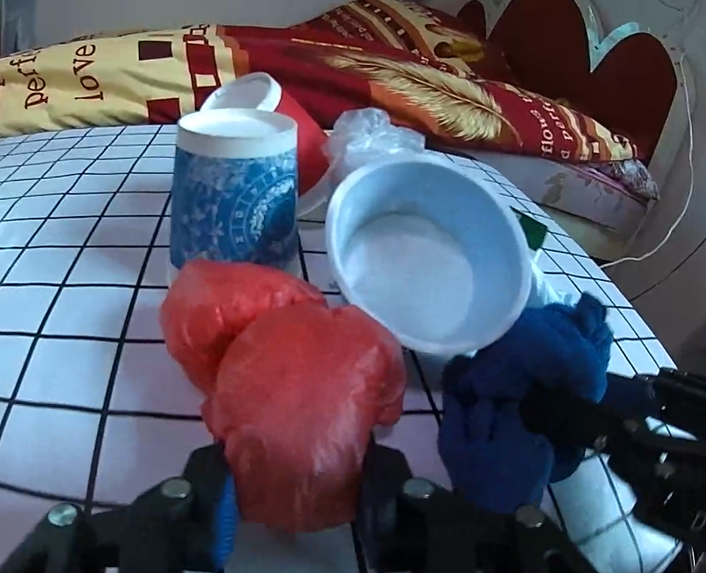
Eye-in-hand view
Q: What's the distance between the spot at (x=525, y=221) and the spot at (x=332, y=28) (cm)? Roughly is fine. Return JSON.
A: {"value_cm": 154}
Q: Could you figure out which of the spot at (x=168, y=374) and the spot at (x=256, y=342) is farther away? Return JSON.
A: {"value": "spot at (x=168, y=374)"}
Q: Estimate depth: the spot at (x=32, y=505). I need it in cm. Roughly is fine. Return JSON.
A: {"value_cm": 8}
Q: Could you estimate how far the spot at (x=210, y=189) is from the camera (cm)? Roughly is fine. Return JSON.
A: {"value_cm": 14}
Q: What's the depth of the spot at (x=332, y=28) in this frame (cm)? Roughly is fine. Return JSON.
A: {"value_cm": 134}
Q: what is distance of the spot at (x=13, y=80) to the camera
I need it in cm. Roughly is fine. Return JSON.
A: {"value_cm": 31}
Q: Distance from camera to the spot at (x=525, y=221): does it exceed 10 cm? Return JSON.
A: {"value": true}
